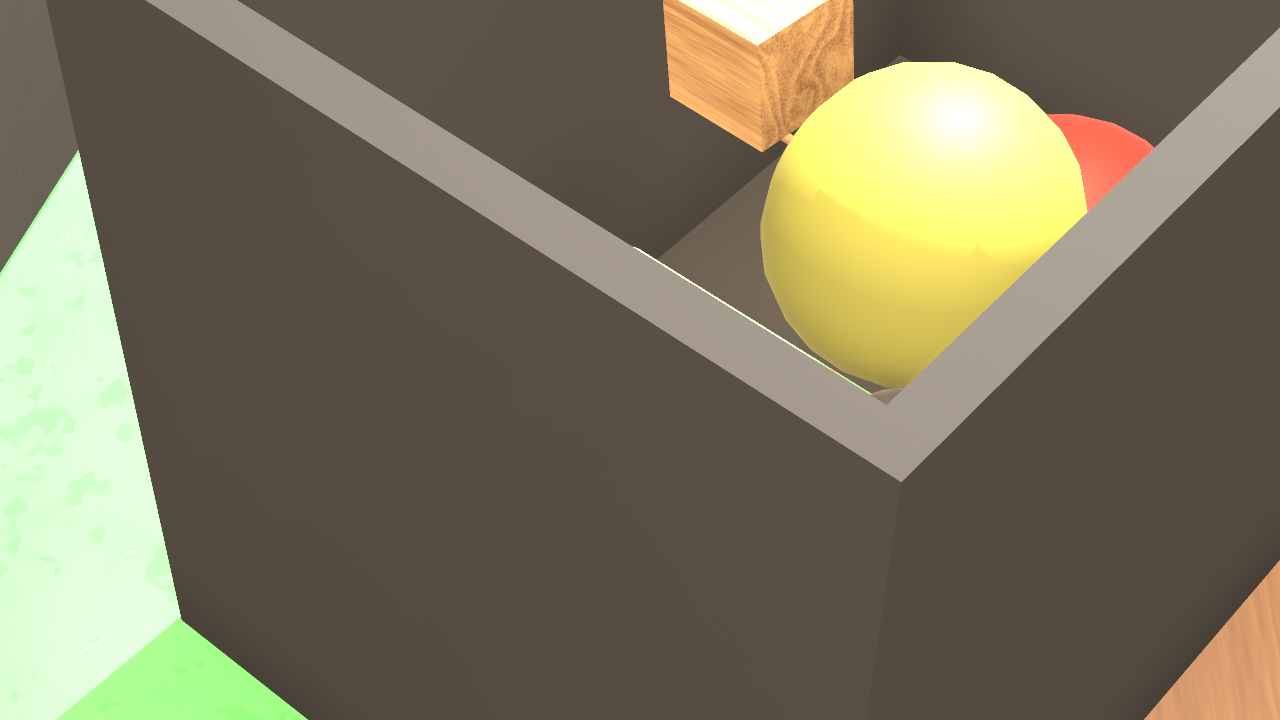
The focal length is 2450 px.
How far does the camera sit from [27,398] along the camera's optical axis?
2.190ft

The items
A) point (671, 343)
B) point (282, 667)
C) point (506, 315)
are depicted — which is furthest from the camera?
point (282, 667)

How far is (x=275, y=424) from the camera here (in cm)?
50.9

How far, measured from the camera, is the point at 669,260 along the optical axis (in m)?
0.699

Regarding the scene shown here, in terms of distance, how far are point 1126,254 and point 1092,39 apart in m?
0.312

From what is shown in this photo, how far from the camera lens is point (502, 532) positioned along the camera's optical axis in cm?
46.8

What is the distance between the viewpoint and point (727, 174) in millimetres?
707

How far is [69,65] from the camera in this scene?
47.6 cm

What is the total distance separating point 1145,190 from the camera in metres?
0.411

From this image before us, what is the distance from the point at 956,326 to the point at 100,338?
0.263 meters

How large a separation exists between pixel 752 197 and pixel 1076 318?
0.326m

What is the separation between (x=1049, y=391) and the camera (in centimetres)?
40.4

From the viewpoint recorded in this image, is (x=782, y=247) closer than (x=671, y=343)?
No

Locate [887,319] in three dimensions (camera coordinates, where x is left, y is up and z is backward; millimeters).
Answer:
(-54, 9, -538)

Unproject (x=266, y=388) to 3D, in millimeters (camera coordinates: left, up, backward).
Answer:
(76, -6, -502)

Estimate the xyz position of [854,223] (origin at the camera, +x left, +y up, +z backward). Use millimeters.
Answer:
(-47, 30, -534)

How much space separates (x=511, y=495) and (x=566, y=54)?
7.01 inches

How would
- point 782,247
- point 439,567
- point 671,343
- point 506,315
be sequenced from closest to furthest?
point 671,343 → point 506,315 → point 439,567 → point 782,247

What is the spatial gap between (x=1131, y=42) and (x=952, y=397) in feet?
1.105

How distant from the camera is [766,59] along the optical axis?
1.791 ft

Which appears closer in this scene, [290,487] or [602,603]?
[602,603]

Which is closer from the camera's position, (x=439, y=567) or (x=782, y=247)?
(x=439, y=567)

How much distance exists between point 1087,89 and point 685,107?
0.127 metres
